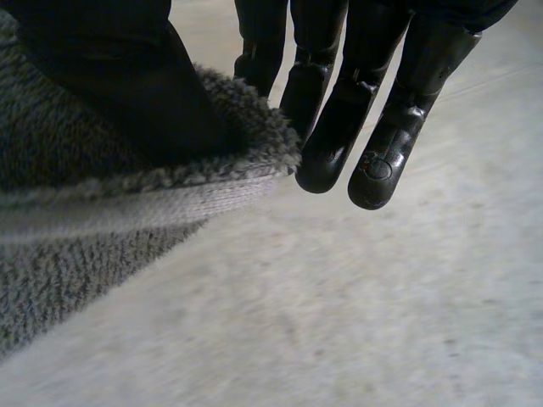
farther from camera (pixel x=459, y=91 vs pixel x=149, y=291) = pixel x=459, y=91
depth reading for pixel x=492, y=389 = 628 mm
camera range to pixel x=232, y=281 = 608 mm
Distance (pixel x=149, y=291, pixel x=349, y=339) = 370 mm
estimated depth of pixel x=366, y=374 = 595 mm
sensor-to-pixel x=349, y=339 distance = 611 mm
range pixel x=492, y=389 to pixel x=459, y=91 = 698 mm
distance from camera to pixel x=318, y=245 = 660 mm
